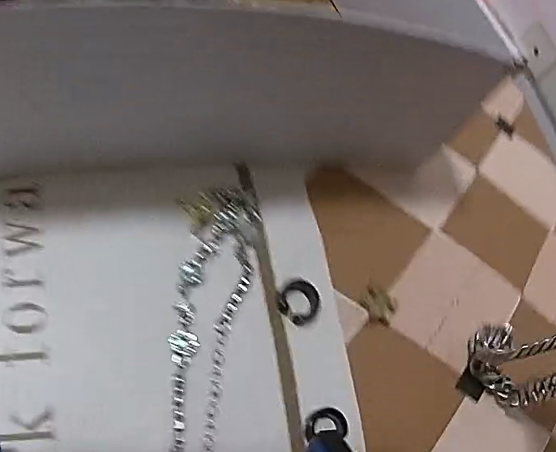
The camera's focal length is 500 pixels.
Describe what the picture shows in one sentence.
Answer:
A blurry close view shows silver chain jewelry and dark rings on a white surface with printed lettering, next to a brown and pale pink checkered surface with another silver chain on it.
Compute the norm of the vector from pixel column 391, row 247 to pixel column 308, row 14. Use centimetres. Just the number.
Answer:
9.5
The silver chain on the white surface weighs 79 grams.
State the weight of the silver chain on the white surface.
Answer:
The silver chain on the white surface weighs 79 grams.
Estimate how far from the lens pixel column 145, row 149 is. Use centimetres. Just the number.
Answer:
15.1
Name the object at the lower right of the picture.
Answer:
It is a thick, silver-coloured chain.
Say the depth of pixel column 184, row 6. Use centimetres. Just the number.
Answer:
10.2
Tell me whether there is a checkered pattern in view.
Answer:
Yes, there is.
